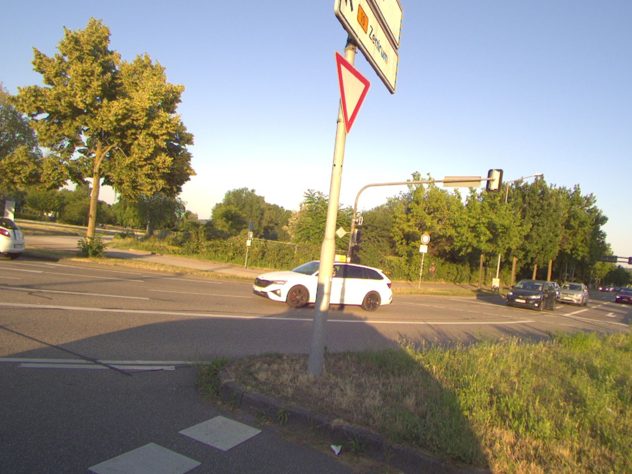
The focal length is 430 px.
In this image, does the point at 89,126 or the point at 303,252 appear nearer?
the point at 89,126

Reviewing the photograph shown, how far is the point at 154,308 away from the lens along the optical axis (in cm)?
941

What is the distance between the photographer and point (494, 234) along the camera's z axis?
109 feet

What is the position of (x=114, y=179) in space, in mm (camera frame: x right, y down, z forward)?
(-9049, -2458, 20264)

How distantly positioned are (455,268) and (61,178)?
107 ft

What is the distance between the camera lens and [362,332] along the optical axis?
30.6 feet

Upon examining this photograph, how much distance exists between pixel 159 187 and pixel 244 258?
1111cm

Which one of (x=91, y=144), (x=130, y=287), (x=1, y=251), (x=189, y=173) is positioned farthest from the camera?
(x=189, y=173)

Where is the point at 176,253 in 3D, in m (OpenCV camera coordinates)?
(-10.23, 1.18, 32.53)

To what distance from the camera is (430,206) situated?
107 ft

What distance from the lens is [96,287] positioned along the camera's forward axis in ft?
39.0

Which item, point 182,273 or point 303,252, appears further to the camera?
point 303,252

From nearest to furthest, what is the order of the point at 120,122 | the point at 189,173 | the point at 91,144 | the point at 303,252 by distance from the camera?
the point at 120,122 → the point at 91,144 → the point at 189,173 → the point at 303,252

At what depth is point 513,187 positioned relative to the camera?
40180mm

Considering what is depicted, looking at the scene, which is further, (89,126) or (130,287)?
(89,126)

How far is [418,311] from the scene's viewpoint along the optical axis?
15.7 meters

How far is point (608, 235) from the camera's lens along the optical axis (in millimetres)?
52137

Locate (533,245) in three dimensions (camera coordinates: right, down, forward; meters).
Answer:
(20.12, 0.74, 38.84)

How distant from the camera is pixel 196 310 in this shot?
32.7 feet

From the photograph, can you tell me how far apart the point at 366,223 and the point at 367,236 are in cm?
98

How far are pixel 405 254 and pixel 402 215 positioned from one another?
9.89 ft

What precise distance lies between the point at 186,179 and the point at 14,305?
15741mm

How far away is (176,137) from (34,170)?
6.38 metres
